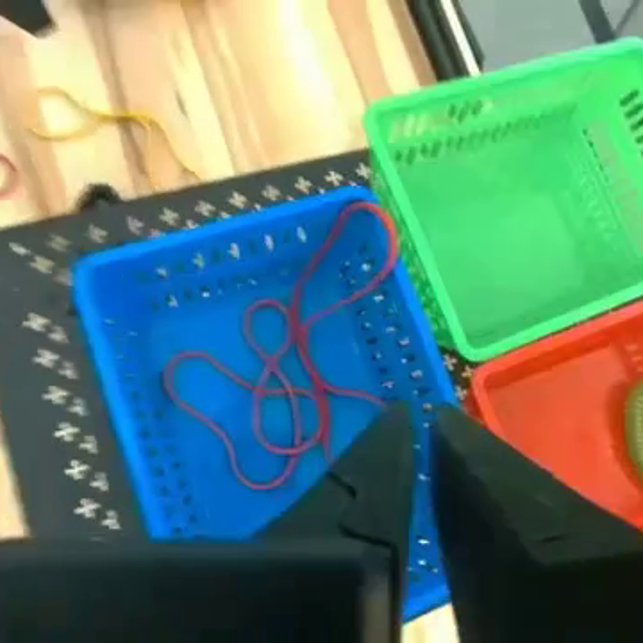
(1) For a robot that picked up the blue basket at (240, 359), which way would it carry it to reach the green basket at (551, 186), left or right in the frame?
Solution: right
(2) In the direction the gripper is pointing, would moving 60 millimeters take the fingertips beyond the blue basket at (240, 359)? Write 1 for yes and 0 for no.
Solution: 0
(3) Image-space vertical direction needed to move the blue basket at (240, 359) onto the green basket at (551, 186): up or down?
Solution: up
